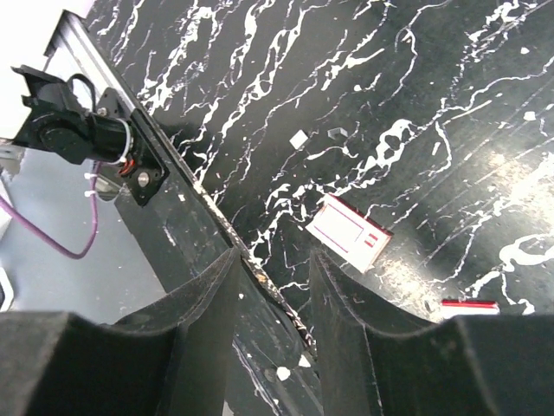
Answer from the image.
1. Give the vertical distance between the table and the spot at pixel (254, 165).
0.0 centimetres
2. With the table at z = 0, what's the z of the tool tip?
17.4 centimetres
